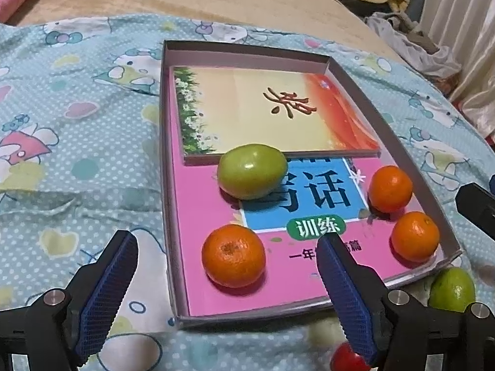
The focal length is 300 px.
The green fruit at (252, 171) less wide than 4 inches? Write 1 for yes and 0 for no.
1
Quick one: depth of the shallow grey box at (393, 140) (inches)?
11.1 inches
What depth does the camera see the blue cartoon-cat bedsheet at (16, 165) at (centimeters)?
19.5 centimeters
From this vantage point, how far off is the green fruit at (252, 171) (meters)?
0.209 meters
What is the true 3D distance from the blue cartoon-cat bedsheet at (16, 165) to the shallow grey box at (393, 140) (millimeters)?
350 millimeters
